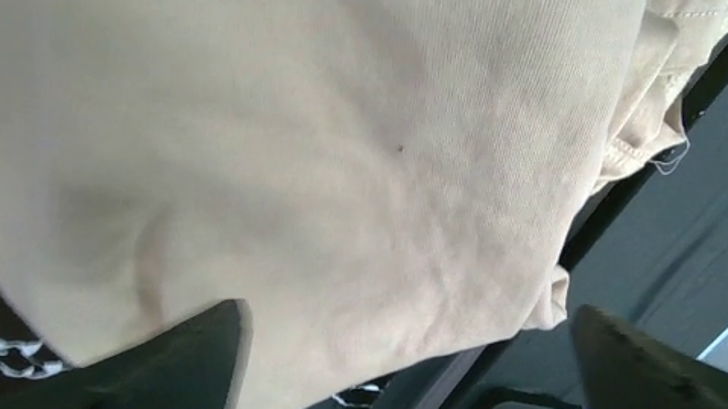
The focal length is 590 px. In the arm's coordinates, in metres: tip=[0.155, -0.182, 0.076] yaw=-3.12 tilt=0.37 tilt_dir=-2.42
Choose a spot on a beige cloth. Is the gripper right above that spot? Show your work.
Beige cloth: pixel (333, 98)
Spot straight below the gripper: (379, 244)
Error right in the image ≈ -0.012 m
Error up in the image ≈ 0.051 m
Image right, in the arm's axes = (cos(yaw), sin(yaw)) = (cos(-3.12), sin(-3.12)) = (-1.000, -0.022)
Image up, in the arm's axes = (-sin(yaw), cos(yaw)) = (0.022, -1.000)
Move = error right × image right + error up × image up = -0.012 × (-1.000, -0.022) + 0.051 × (0.022, -1.000) = (0.013, -0.051) m
Target = tip + move = (0.155, -0.182) + (0.013, -0.051) = (0.168, -0.233) m
Distance to move = √(0.013² + (-0.051)²) = 0.053 m
Lined up (within 0.02 m)? 0.053 ≥ 0.02, so no
